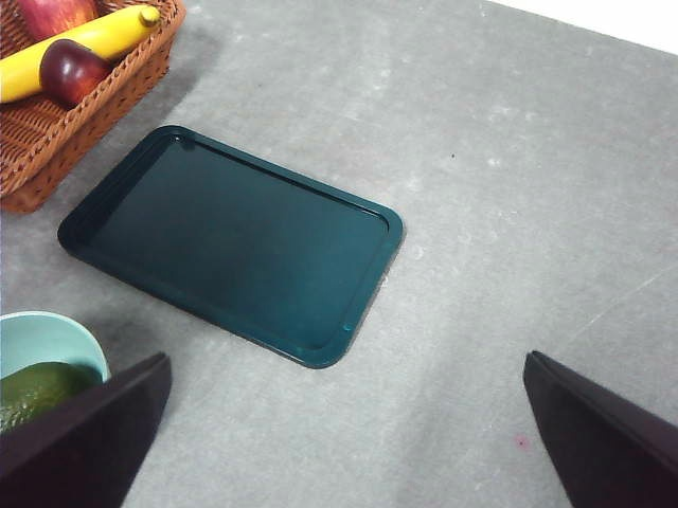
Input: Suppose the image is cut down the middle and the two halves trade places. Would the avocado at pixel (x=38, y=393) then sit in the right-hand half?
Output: Yes.
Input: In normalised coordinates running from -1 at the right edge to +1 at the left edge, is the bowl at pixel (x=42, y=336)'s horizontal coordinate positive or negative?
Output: Positive.
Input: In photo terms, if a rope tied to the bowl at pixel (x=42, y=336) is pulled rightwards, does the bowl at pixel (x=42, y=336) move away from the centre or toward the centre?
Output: Toward the centre.
